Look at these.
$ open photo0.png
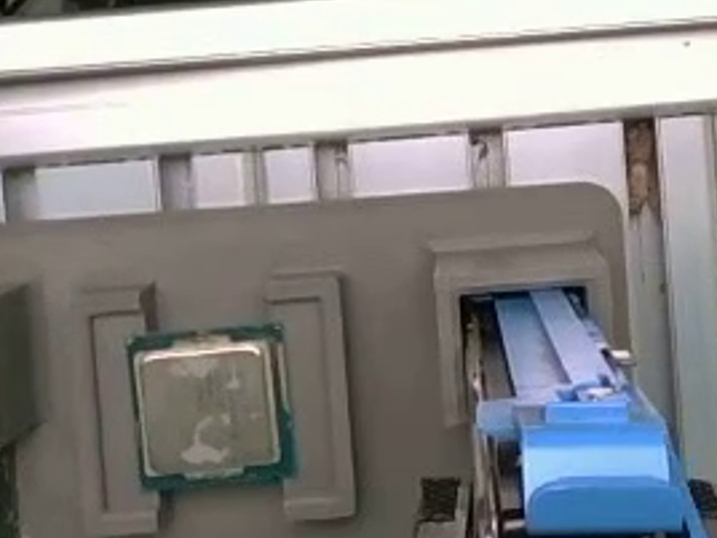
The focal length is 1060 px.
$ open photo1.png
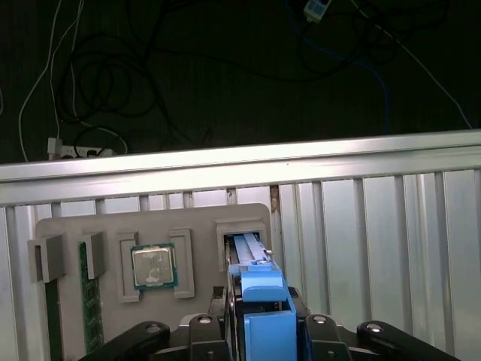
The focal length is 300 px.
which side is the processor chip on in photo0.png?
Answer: left
